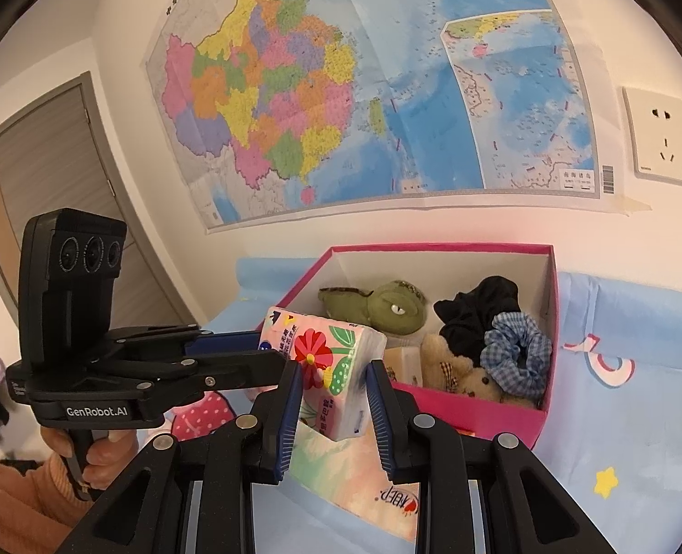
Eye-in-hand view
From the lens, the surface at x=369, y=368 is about 0.117 metres away.
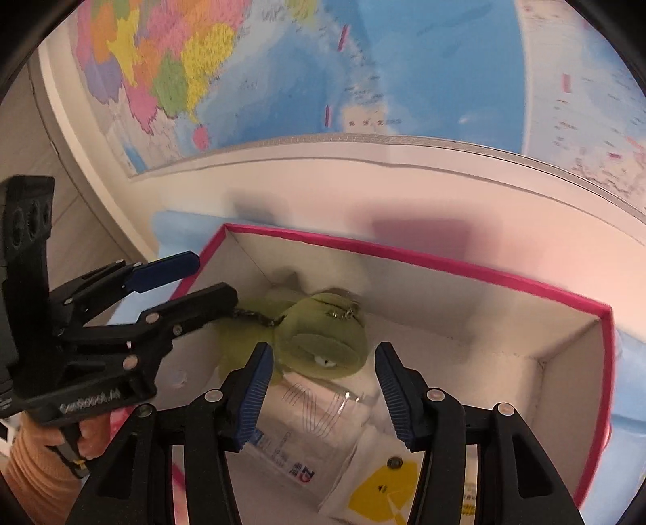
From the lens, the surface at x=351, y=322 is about 0.160 metres away.
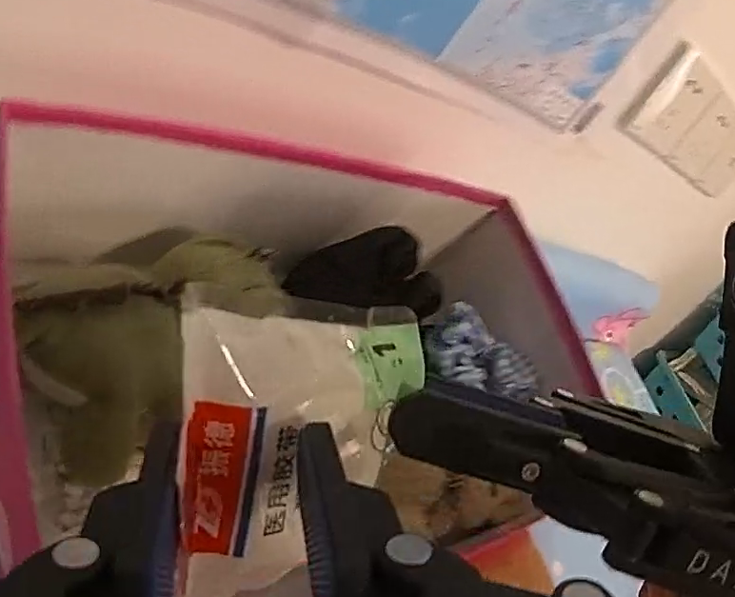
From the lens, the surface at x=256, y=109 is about 0.273 metres away.
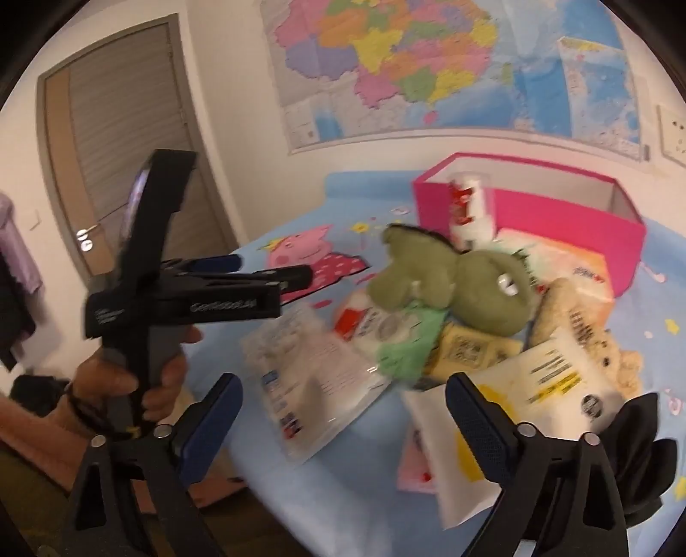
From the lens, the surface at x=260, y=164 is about 0.902 metres away.
